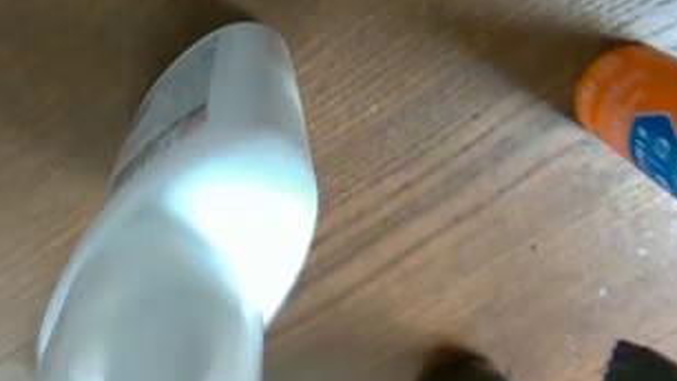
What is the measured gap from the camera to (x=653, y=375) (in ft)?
0.295

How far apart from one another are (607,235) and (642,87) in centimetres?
6.1

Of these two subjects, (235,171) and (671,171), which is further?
(671,171)

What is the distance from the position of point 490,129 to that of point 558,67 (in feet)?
0.080

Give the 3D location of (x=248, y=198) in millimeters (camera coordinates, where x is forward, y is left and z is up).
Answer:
(115, 15, -1)

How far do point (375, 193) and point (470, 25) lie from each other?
5.5cm

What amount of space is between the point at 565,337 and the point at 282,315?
0.090 metres

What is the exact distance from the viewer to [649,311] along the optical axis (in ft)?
0.814

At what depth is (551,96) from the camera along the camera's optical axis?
0.696ft

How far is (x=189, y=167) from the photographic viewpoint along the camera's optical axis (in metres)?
0.114

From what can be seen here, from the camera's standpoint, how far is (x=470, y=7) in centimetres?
19.8

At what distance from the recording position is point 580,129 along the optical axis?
218 millimetres

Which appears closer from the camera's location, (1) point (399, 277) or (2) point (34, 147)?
(2) point (34, 147)

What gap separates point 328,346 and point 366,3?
11.1 cm

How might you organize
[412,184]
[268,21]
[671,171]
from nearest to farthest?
[671,171], [268,21], [412,184]

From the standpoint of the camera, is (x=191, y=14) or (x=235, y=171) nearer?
(x=235, y=171)

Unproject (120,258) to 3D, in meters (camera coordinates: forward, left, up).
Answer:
(0.102, 0.032, -0.010)

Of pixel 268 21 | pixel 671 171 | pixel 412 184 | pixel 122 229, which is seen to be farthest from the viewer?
pixel 412 184

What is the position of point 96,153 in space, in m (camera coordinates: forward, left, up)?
(0.202, 0.071, 0.010)

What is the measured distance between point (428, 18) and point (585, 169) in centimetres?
6.6

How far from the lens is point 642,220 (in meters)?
0.234

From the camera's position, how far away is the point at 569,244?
234 millimetres

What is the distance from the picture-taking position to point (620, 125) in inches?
7.48
